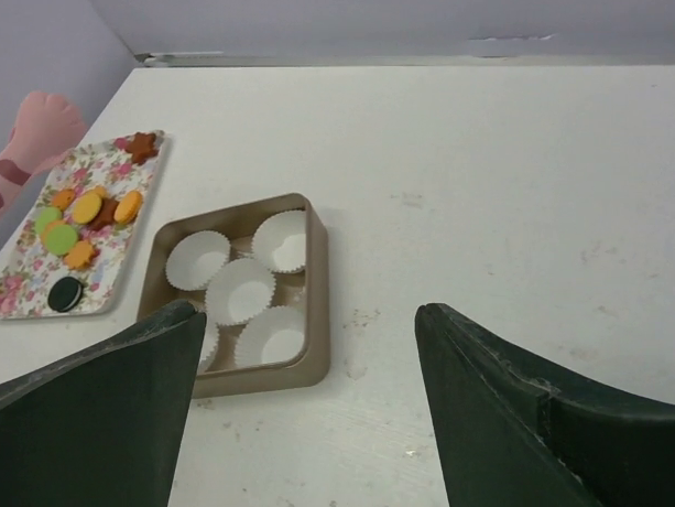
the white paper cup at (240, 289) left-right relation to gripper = Left.
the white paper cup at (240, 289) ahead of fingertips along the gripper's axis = 220 millimetres.
